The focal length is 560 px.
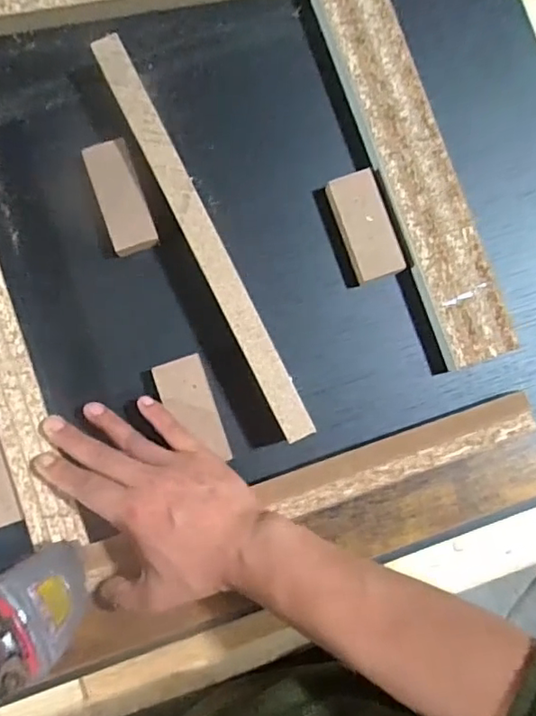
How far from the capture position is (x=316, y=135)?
43.8 centimetres

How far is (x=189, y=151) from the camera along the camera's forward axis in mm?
430

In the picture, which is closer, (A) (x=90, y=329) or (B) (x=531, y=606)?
(A) (x=90, y=329)

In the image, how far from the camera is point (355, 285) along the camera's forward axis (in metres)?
0.423

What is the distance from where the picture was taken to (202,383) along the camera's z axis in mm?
405

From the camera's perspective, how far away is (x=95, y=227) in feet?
1.393

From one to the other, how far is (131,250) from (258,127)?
139 millimetres

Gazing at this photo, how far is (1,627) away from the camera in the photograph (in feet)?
0.811

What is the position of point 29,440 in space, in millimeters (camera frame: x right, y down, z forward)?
(-166, 58, 396)

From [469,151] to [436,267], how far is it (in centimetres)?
13.4

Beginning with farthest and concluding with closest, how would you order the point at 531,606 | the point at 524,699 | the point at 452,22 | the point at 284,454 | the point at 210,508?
1. the point at 531,606
2. the point at 452,22
3. the point at 284,454
4. the point at 210,508
5. the point at 524,699

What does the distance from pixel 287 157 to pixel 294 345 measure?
146 mm

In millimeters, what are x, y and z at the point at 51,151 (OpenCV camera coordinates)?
(-163, -156, 432)

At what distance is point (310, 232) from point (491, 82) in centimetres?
20.2

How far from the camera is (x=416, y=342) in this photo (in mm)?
419

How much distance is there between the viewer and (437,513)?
1.307ft

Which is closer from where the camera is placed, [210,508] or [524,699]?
[524,699]

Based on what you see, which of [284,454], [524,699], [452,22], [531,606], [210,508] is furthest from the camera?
[531,606]

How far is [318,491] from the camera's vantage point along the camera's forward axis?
396 mm

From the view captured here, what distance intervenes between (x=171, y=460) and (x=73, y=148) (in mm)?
247

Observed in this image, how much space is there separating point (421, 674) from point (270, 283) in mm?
277

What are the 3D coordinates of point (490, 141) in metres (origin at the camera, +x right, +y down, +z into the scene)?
(0.185, -0.180, 0.462)
